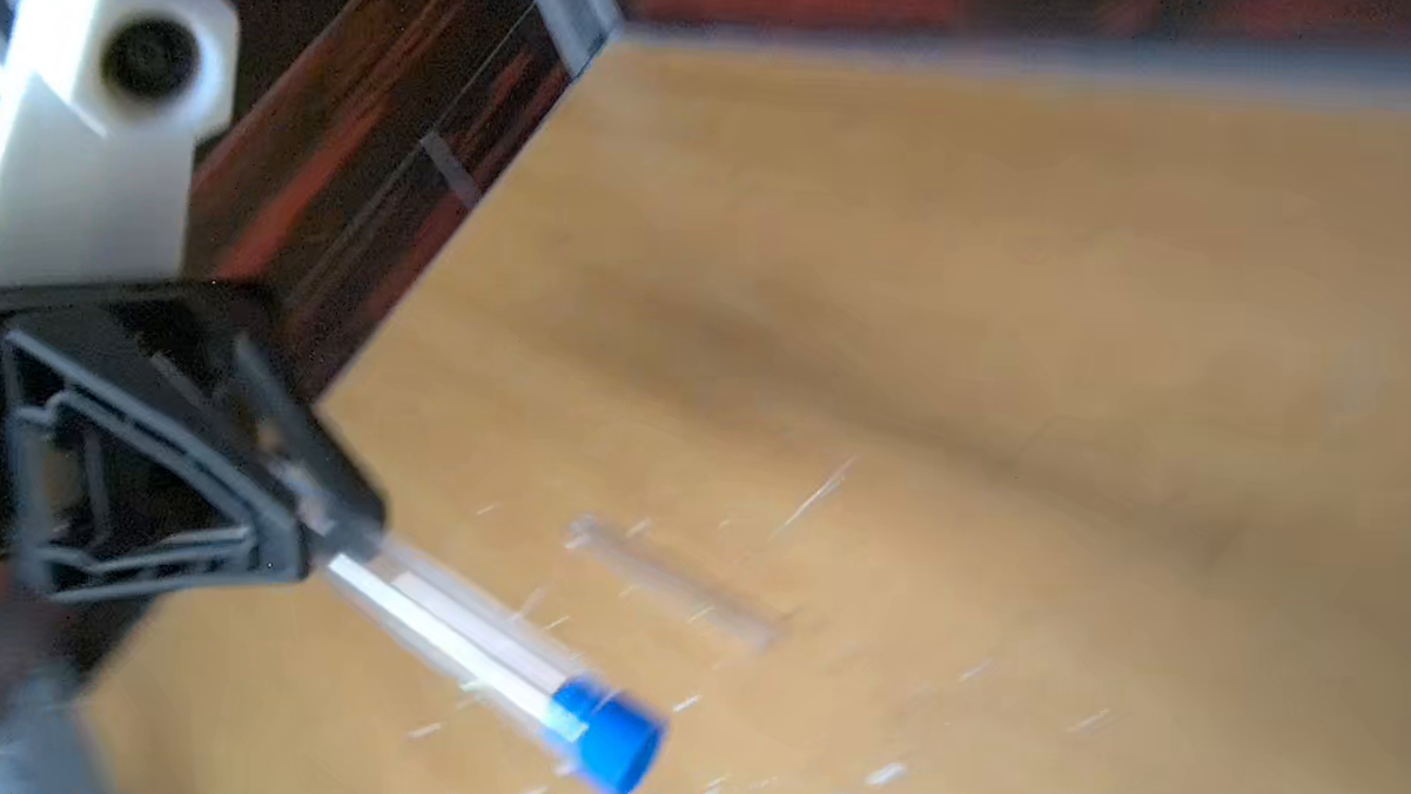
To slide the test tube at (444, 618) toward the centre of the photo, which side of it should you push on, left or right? Left
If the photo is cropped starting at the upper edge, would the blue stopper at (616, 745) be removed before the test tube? No
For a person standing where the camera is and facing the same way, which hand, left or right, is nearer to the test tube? Left
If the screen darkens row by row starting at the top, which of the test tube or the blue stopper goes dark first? The test tube
